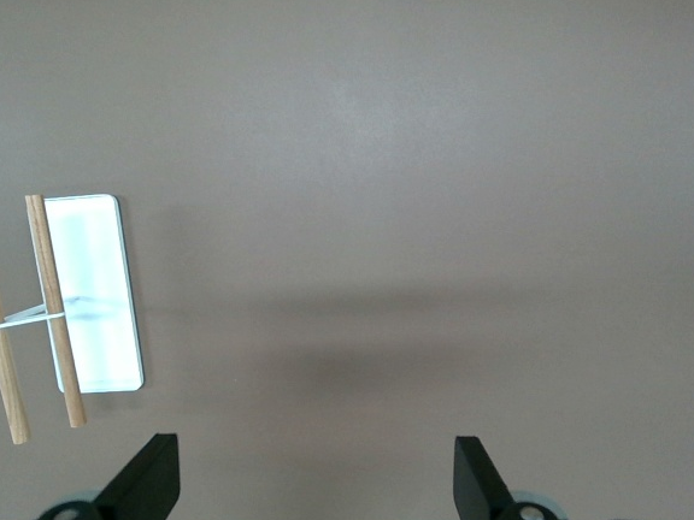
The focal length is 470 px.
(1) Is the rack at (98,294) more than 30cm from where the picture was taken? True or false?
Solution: true
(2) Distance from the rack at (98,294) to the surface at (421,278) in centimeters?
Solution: 38.7cm
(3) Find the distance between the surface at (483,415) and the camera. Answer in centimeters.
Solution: 55.9cm
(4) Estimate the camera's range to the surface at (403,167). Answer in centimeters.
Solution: 52.4cm
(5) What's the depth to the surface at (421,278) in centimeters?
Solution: 54.0cm
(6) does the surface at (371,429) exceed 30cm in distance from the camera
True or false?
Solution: true
